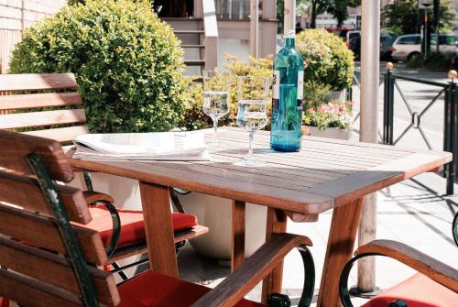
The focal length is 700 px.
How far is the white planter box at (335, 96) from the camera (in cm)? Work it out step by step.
Edges: (326, 96), (345, 96)
Physical size ≈ 27.7 cm
Apparent size = 345 - 326 = 19 px
Depth = focal length · physical size / apparent size = 700 · 27.7 / 19 = 1020.5 cm
